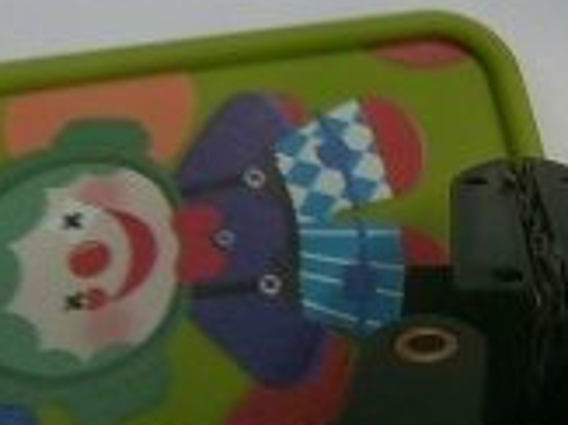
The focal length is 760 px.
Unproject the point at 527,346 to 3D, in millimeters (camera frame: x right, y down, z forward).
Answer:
(21, 11, 62)

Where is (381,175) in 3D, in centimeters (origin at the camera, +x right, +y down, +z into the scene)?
(1.6, -0.6, 12.3)

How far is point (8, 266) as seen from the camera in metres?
0.123

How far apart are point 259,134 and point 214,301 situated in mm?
29

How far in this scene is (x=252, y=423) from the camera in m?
0.109

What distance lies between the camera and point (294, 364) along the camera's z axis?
0.112m

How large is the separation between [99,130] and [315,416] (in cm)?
5.8

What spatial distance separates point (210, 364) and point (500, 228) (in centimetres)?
5.6

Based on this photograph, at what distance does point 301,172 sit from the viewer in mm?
124

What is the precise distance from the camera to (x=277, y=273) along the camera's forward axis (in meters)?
0.118

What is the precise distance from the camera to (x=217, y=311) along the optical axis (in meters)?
0.116

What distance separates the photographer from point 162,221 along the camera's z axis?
123 millimetres

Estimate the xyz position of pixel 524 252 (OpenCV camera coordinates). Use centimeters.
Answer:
(2.2, 0.4, 6.6)

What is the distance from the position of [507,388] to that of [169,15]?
0.111 m

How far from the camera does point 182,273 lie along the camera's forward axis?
11.9 centimetres

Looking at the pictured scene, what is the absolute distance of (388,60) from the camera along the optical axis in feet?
0.432

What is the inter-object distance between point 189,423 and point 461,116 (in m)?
0.064
